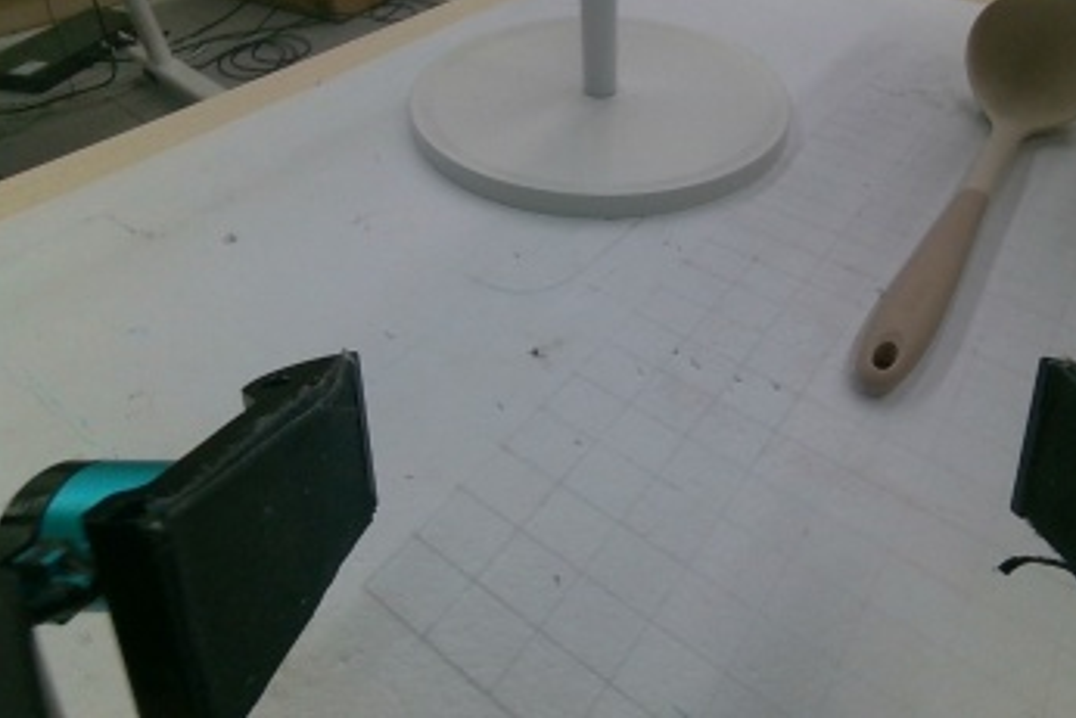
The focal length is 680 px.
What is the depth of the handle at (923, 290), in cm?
24.9
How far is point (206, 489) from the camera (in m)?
0.061
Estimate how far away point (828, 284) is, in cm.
28.5
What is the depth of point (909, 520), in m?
0.209
